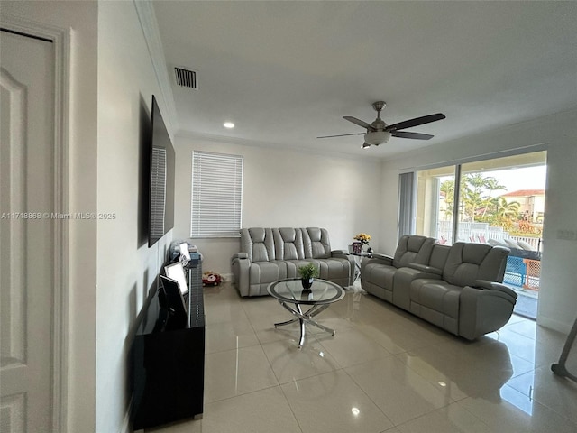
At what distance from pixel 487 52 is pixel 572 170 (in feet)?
7.45

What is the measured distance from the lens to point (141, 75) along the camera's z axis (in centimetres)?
170

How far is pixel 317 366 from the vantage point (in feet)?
7.09

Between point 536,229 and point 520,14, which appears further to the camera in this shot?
point 536,229

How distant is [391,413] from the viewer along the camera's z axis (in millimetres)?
1690

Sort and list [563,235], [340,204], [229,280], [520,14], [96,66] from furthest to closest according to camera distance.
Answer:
[340,204]
[229,280]
[563,235]
[520,14]
[96,66]

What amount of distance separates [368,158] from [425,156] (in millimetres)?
1231

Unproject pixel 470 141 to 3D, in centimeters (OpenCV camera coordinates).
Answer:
(298, -123, 406)

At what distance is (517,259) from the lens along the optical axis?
12.4 ft

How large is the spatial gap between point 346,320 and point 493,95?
300 centimetres

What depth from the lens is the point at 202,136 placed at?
4.38m

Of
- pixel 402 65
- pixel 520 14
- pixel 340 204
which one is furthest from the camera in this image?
pixel 340 204

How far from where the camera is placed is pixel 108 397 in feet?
3.85

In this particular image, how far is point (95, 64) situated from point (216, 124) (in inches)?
116

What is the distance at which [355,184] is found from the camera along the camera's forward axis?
18.7 ft

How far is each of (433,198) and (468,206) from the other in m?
0.71

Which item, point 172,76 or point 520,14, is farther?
point 172,76

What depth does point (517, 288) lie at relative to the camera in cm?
388

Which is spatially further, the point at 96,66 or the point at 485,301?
the point at 485,301

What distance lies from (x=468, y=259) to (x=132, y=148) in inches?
151

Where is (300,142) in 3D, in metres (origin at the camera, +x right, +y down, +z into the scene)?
(0.23, -1.40, 4.73)

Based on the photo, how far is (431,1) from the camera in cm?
147

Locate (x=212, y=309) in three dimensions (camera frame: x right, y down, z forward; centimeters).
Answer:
(-102, 125, 331)
